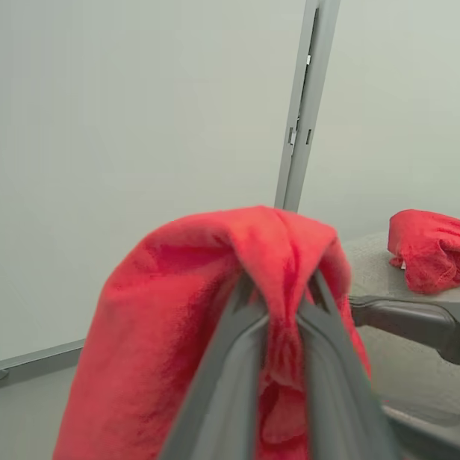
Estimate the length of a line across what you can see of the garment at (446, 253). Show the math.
Actual size ≈ 11.2 cm
Edges: (437, 292), (455, 218)
Apparent size = √((455 − 437)² + (292 − 218)²) = 76 px
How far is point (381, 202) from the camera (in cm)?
111.1
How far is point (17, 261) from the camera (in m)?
0.569
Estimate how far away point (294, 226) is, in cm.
9.0
